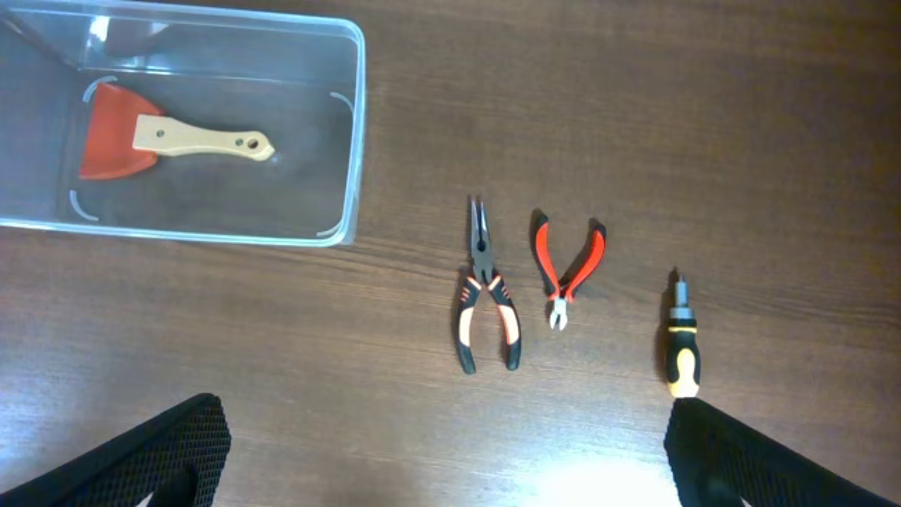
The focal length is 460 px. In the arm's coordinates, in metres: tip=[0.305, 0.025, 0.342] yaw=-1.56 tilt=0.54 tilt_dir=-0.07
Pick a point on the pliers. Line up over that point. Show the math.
Pliers: pixel (486, 276)
Going straight down, the gripper lands at: (431, 328)
Offset right in the image ≈ 0.053 m
Offset up in the image ≈ 0.050 m
Image right, in the arm's axes = (cos(yaw), sin(yaw)) = (cos(-1.56), sin(-1.56)) = (0.011, -1.000)
Image up, in the arm's axes = (-sin(yaw), cos(yaw)) = (1.000, 0.011)
Move = offset right × image right + offset up × image up = 0.053 × (0.011, -1.000) + 0.050 × (1.000, 0.011) = (0.051, -0.052) m
New position = tip + move = (0.305, 0.025) + (0.051, -0.052) = (0.356, -0.027) m
Length of the move = √(0.051² + (-0.052)²) = 0.073 m
Already lined up (within 0.02 m)? 0.073 ≥ 0.02, so no
